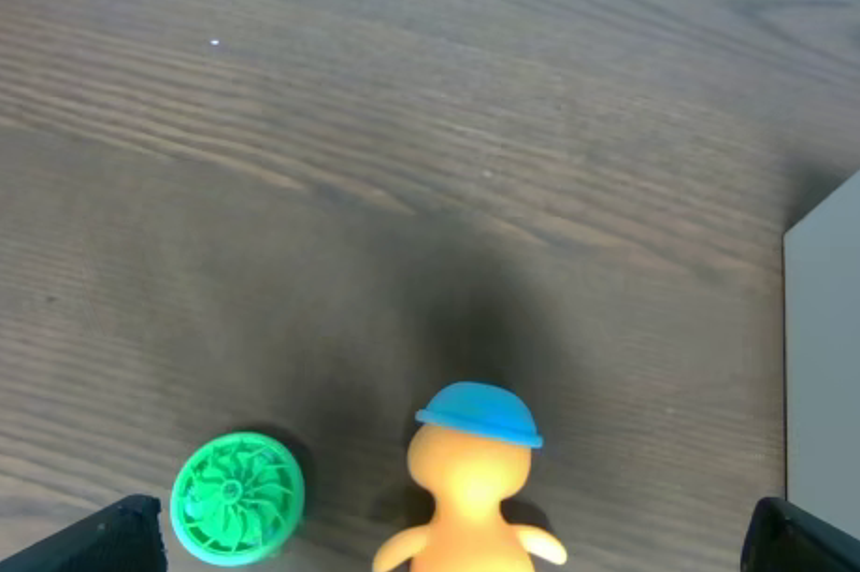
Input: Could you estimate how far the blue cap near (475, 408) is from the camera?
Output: Close to 0.248 metres.
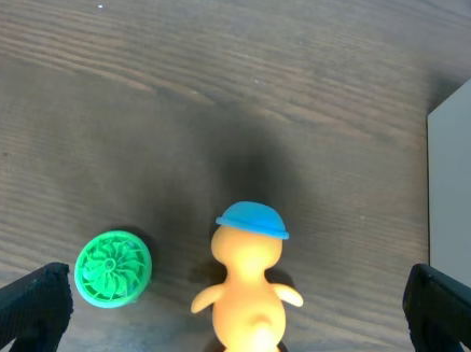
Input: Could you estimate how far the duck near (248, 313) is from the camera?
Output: Close to 0.219 metres.
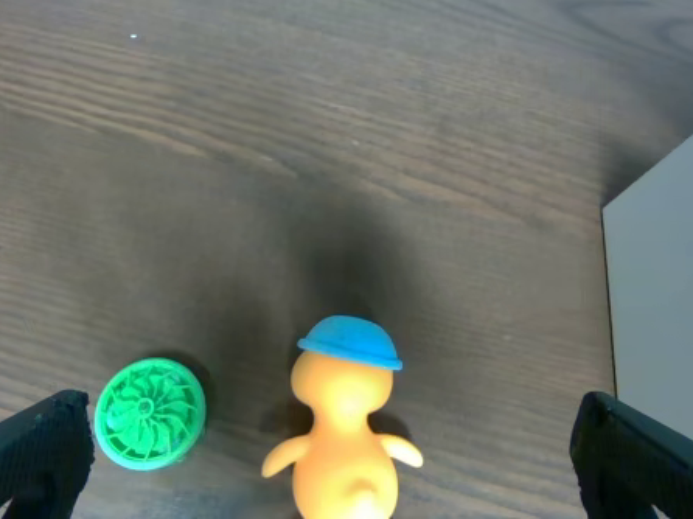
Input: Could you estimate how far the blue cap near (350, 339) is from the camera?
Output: Close to 0.249 metres.
